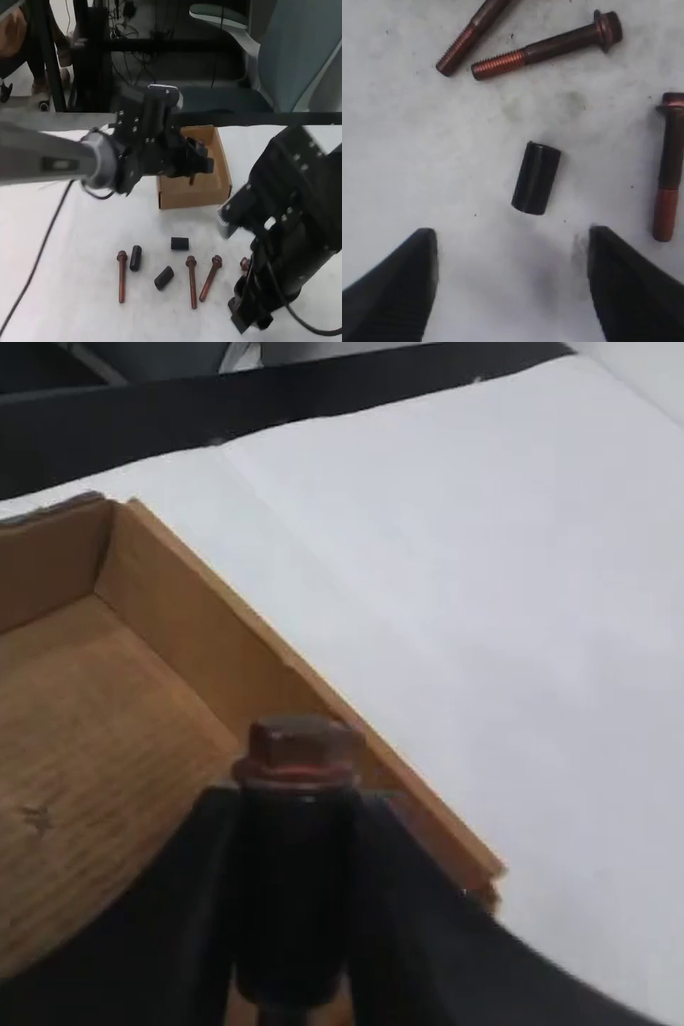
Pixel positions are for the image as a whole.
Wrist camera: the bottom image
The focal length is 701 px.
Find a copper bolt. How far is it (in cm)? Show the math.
Position in the image: (299, 750)
Edges: (247, 751), (361, 751)
Span in pixels = 361 - 247 = 114 px
Real span ≈ 1.9 cm
Distance from the camera = focal length * real span / span in pixels = 701 * 1.9 / 114 = 11.7 cm
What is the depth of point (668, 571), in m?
0.376
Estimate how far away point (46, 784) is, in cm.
19.1
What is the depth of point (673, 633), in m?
0.341
